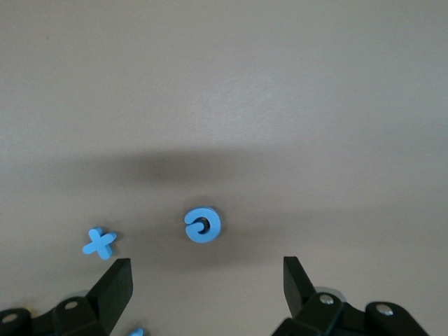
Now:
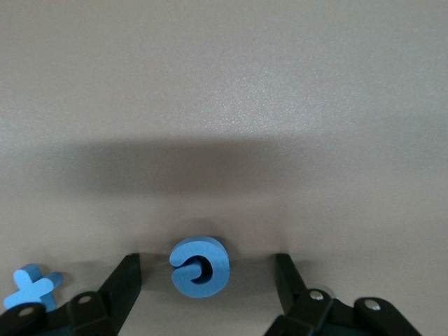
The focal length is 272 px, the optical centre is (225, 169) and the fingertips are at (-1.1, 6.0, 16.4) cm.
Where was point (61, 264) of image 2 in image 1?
[116, 227]
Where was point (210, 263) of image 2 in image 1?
[208, 221]
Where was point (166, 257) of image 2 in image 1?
[182, 219]
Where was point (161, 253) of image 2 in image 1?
[179, 217]
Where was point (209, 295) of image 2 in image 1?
[209, 241]
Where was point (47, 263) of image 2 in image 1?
[107, 226]
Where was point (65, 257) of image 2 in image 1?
[117, 222]
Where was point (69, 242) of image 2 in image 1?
[121, 213]
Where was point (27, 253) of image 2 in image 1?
[95, 219]
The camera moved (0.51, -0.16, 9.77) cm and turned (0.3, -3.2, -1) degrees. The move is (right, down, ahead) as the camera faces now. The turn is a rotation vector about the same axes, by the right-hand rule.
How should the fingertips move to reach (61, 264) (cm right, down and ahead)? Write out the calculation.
In image 1: (116, 227)
Lens distortion: small
With the camera's turn undone = (116, 227) rotated by (-0.3, 3.2, 1) degrees = (132, 226)
Disparity in x = 132 - 61 = 71 px
Pixels from centre = 132 - 225 = -93 px
Depth = (focal length × move right - pixels from centre × move ahead) / disparity = (272 × 0.51 - (-93) × 9.77) / 71 = (138.72 - (-908.61)) / 71 = 1047.33 / 71 = 14.8 cm
Right of the camera ≈ -9.0 cm
Down from the camera ≈ 5.3 cm
Offset = (right, down, depth) - fingertips = (-9.0, 5.3, 14.8) - (-1.1, 6.0, 16.4) = (-7.9, -0.7, -1.6) cm
Between the fingers? no
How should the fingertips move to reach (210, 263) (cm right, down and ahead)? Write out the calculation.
In image 1: (208, 221)
Lens distortion: small
With the camera's turn undone = (208, 221) rotated by (-0.3, 3.2, 1) degrees = (222, 222)
Disparity in y = 222 - 263 = -41 px
Pixels from centre = 222 - 169 = 53 px
Depth = (focal length × move down - pixels from centre × move ahead) / disparity = (272 × (-0.16) - 53 × 9.77) / (-41) = (-43.52 - 517.81) / (-41) = -561.33 / (-41) = 13.7 cm
Right of the camera = (x - centre x) × depth / focal length = (210 - 225) × 13.7 / 272 = -0.8 cm
Down from the camera = (y - centre y) × depth / focal length = (263 - 169) × 13.7 / 272 = 4.7 cm
Offset = (right, down, depth) - fingertips = (-0.8, 4.7, 13.7) - (-1.1, 6.0, 16.4) = (0.3, -1.3, -2.7) cm
Between the fingers? maybe
